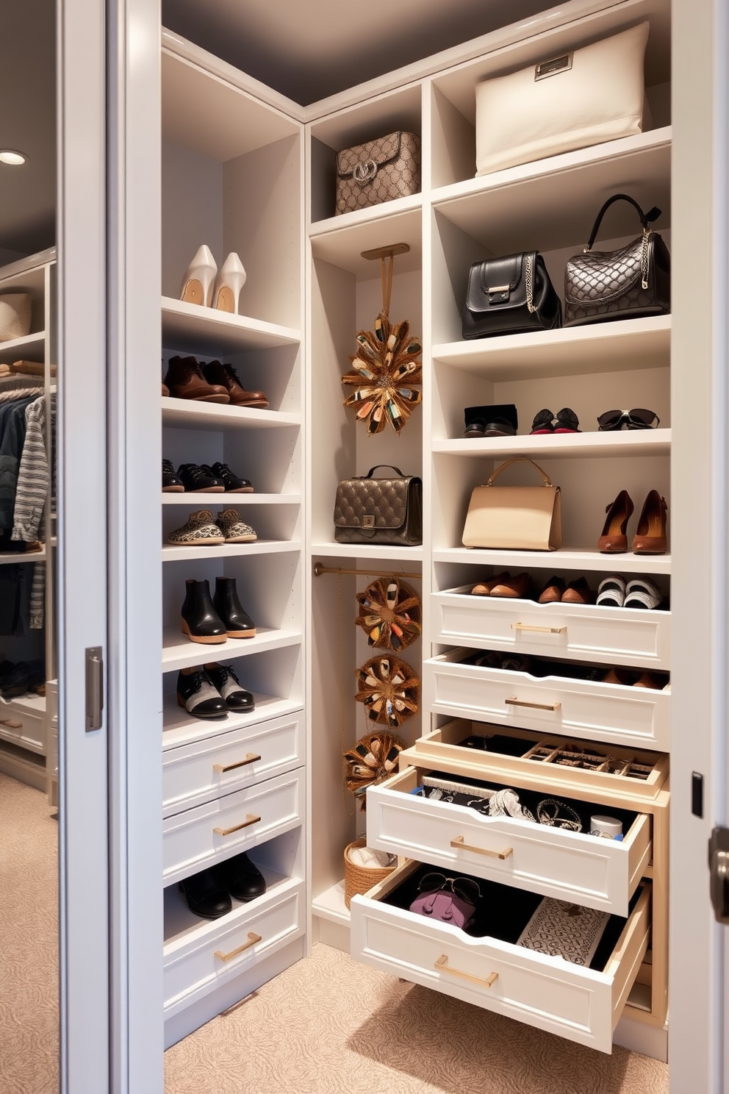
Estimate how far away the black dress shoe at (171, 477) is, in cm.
193.8
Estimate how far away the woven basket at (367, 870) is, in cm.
223.8
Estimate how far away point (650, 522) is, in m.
1.904
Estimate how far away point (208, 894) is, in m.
2.053
